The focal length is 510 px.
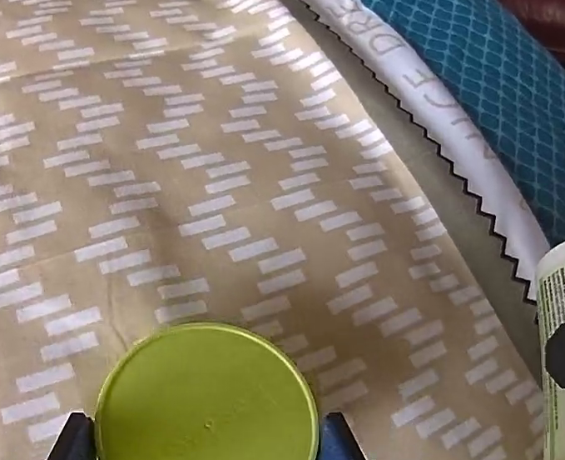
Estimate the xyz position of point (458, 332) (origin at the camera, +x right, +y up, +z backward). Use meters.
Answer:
(0.063, -0.034, -0.171)

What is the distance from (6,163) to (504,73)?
0.872ft

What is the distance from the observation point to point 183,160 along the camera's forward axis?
18.3 cm

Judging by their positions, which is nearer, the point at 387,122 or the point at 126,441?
the point at 126,441

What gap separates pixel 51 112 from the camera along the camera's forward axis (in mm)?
180

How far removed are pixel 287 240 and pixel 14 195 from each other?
9.3 cm

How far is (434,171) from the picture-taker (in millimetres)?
208

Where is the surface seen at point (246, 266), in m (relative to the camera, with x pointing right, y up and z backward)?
(-0.011, -0.012, -0.163)

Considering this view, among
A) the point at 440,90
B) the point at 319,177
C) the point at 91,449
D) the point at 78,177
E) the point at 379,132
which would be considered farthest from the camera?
the point at 440,90

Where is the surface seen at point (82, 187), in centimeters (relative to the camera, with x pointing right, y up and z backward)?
(-6.7, 1.5, -16.3)

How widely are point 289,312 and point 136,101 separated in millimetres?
105

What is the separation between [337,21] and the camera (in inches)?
10.21

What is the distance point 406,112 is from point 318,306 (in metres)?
0.11

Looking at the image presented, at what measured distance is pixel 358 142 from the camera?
0.21m

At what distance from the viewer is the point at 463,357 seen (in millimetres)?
165

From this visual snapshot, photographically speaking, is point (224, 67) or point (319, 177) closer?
point (319, 177)

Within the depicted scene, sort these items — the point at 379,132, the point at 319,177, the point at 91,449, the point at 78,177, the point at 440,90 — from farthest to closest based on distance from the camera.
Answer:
the point at 440,90 > the point at 379,132 > the point at 319,177 > the point at 78,177 > the point at 91,449

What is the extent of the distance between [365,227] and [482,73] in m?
0.15

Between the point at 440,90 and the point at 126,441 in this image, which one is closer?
the point at 126,441

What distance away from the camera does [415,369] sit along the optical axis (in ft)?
0.52

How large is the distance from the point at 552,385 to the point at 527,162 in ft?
0.45

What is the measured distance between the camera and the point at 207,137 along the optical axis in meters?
0.19

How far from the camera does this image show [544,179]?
0.24 m
